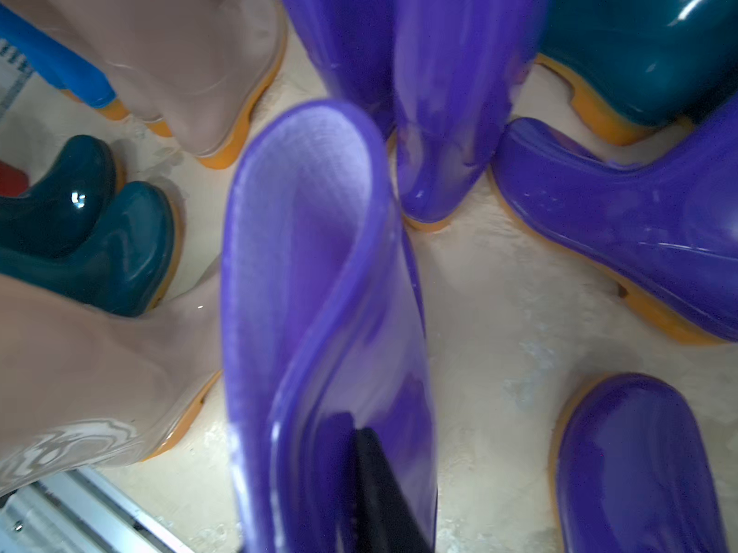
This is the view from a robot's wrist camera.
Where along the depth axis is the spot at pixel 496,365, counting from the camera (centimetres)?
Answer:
30.2 centimetres
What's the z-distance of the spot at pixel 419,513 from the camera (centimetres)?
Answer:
11.9 centimetres
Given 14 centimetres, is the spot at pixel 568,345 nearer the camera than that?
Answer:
No
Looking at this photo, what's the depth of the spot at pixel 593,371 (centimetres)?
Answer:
29.7 centimetres
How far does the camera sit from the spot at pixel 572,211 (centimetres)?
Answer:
28.2 centimetres
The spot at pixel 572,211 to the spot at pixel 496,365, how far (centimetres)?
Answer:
13.9 centimetres
